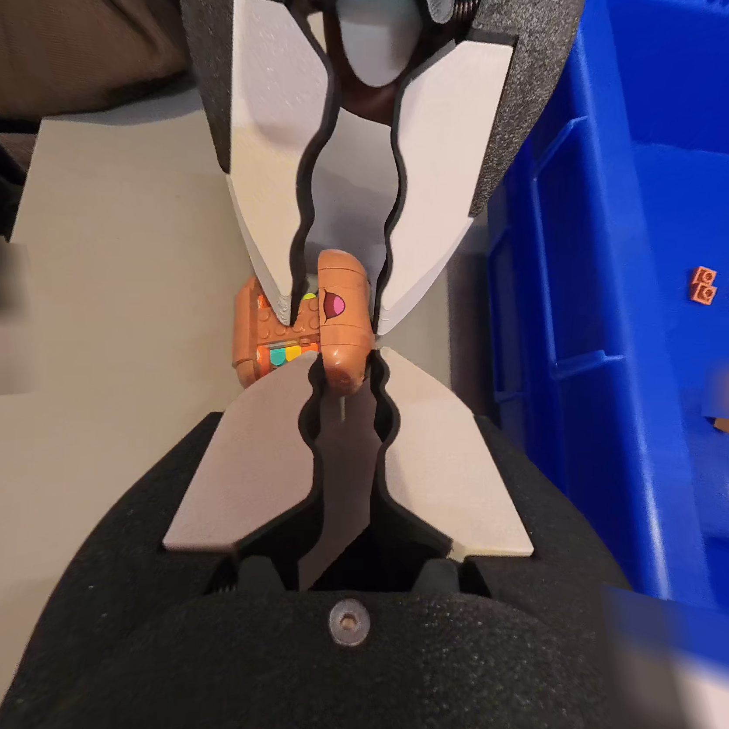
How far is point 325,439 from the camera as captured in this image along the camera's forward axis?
182 mm

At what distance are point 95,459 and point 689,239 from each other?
308 mm

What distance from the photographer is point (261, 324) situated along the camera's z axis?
14.9cm

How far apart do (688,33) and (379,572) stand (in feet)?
0.831

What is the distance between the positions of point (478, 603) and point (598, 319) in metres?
0.084

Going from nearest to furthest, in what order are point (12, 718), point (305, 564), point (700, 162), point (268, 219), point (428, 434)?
1. point (12, 718)
2. point (428, 434)
3. point (268, 219)
4. point (305, 564)
5. point (700, 162)

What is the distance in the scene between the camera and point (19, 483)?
16.3 centimetres

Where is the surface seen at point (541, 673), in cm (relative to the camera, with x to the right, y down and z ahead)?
(2.3, 4.0, 4.5)

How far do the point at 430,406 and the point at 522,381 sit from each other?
68 mm

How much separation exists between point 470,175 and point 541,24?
0.034 m

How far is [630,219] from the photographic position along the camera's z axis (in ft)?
0.347

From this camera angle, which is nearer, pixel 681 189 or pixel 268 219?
pixel 268 219

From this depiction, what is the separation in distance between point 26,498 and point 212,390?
101mm

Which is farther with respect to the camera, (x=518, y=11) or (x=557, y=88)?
(x=557, y=88)

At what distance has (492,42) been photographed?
0.305 ft

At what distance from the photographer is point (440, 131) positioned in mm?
103

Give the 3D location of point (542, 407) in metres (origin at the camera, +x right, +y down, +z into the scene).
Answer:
(0.066, 0.017, 0.136)

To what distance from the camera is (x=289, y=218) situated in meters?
0.116

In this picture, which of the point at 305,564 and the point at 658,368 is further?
the point at 305,564

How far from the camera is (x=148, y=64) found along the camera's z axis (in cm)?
20.3

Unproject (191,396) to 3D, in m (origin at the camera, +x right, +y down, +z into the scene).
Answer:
(-0.093, 0.018, 0.182)

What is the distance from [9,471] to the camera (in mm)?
164

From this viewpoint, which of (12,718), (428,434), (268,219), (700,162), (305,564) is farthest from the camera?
(700,162)
